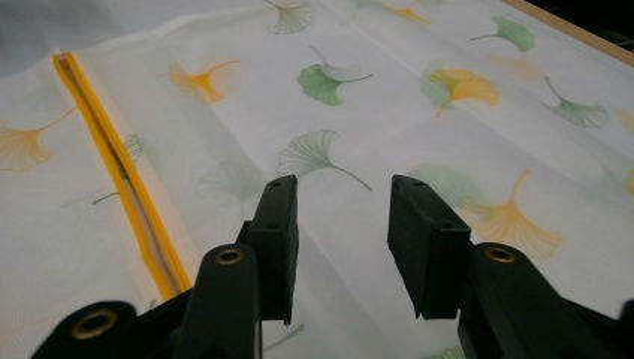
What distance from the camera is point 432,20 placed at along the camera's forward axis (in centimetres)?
33.5

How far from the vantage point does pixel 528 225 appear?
195 mm

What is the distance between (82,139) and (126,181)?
52mm

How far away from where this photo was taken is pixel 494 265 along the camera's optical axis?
0.064 metres

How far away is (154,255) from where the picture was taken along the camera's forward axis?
0.173 metres

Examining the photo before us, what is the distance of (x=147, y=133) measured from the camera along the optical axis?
223mm

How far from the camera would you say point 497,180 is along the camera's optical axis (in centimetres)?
21.5

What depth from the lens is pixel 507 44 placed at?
0.315m

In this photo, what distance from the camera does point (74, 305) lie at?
6.20 inches

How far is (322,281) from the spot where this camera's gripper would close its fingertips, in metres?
0.074

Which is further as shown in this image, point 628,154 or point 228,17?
point 228,17

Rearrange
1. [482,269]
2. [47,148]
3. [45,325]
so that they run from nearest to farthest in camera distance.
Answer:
[482,269] < [45,325] < [47,148]

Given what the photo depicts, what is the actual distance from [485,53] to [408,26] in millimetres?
78

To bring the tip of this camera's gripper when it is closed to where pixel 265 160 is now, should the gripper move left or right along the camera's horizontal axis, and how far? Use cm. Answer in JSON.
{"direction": "left", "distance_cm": 4.3}

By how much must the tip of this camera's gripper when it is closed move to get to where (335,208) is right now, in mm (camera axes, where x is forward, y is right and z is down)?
(84, 3, 11)

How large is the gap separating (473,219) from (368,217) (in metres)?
0.064

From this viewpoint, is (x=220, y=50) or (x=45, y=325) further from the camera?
(x=220, y=50)

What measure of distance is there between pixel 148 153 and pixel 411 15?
0.290 m

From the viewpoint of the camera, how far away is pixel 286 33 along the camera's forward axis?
308 mm

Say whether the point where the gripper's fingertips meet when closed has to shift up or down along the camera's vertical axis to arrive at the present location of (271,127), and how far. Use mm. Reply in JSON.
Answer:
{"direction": "up", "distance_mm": 43}

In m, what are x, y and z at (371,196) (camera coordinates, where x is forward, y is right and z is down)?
(0.202, 0.034, 0.011)

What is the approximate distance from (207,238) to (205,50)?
18.4 cm

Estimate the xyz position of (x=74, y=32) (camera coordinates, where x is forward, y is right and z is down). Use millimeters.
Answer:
(292, -220, -133)

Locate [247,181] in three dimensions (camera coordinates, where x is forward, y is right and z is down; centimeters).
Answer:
(20.4, -4.3, 0.2)

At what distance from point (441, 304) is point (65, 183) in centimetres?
22.1

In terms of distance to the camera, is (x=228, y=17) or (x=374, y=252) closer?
(x=374, y=252)

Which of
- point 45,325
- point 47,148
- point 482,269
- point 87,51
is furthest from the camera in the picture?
point 87,51
